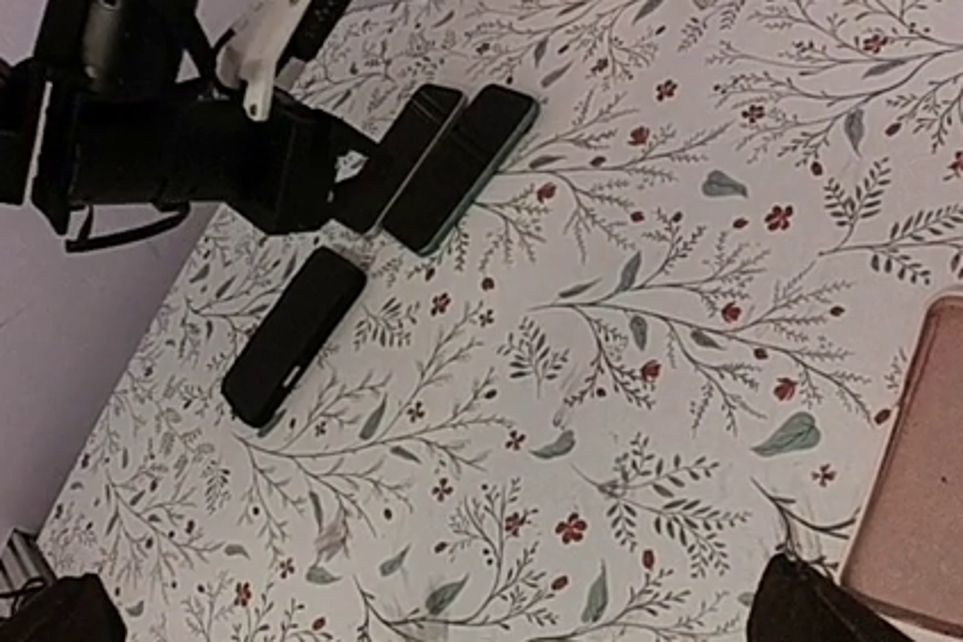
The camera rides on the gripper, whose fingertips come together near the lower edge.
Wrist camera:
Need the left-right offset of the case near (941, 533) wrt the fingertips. right 22 cm
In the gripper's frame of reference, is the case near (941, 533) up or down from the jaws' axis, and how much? down 14 cm
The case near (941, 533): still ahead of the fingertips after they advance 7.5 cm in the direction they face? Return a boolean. true
